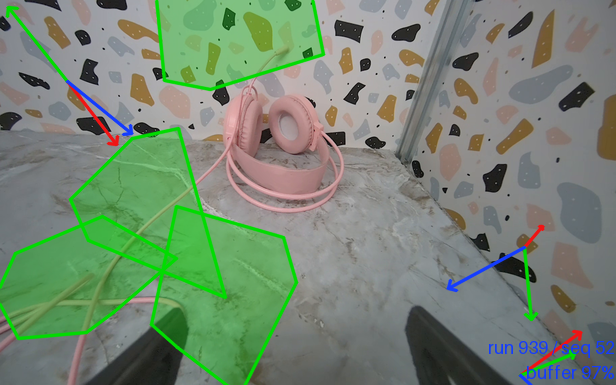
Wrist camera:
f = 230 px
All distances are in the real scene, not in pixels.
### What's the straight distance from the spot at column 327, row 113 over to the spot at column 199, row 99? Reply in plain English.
It's about 26.3 centimeters.

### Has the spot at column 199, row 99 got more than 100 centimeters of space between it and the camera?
no

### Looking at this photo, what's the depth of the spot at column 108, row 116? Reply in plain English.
Looks like 43.6 centimeters.

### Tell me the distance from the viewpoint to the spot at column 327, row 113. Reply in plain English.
That's 48.7 centimeters.

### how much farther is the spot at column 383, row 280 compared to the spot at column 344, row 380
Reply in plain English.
Around 7.3 centimeters, I think.

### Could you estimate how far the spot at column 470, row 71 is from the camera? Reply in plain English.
The spot at column 470, row 71 sits about 39.3 centimeters away.

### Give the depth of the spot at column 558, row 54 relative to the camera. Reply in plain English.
Its depth is about 28.2 centimeters.

